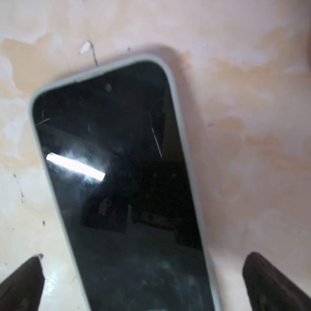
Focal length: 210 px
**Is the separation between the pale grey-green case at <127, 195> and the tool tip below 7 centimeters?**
Yes.

